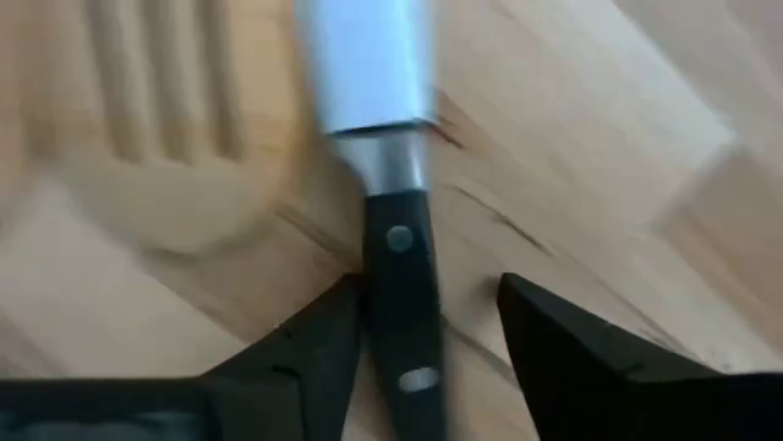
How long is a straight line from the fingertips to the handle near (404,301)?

1.7 centimeters

